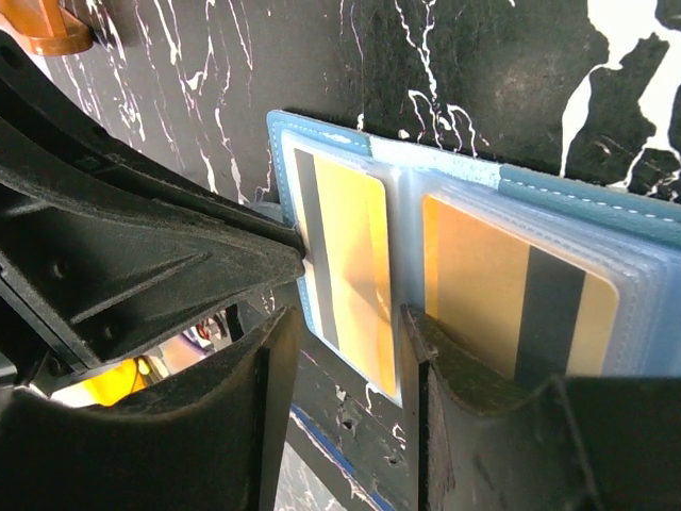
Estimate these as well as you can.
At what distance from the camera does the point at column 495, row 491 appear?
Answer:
Its depth is about 49 millimetres.
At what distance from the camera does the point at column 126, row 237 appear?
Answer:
Its depth is about 155 millimetres.
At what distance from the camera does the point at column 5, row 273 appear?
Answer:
Its depth is about 140 millimetres.
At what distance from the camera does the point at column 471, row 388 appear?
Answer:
Its depth is about 77 millimetres.
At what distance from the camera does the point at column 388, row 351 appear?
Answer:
Its depth is about 161 millimetres.
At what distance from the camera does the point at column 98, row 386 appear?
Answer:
Its depth is about 799 millimetres.
